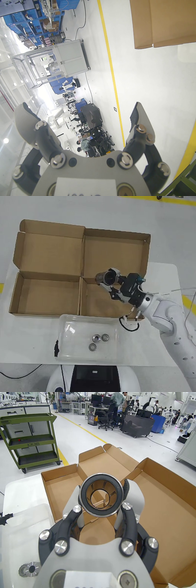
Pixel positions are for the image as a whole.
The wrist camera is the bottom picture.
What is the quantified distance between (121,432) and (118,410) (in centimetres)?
91.4

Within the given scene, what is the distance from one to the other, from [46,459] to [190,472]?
2.969 metres

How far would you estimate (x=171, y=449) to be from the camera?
8.400 feet

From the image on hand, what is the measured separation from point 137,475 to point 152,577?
0.350 meters

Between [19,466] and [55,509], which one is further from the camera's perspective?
[19,466]

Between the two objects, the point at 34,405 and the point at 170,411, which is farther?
the point at 170,411

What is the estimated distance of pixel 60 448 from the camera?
2.005 metres

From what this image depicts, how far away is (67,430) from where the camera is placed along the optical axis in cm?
282.7

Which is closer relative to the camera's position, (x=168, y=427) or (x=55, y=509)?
(x=55, y=509)

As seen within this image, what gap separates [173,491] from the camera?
0.922 ft

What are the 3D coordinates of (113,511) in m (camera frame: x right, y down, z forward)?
(0.016, 0.024, 0.101)

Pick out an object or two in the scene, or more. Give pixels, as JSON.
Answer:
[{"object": "ring-capped cylindrical filter", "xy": [101, 513]}]

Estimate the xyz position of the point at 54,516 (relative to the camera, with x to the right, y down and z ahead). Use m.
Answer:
(-0.171, 0.102, 0.346)

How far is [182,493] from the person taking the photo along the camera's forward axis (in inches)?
10.25

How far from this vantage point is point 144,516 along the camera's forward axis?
11.74 inches

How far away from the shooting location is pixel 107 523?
38.6 cm

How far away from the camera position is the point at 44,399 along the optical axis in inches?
165.98

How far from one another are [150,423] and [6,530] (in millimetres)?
3928
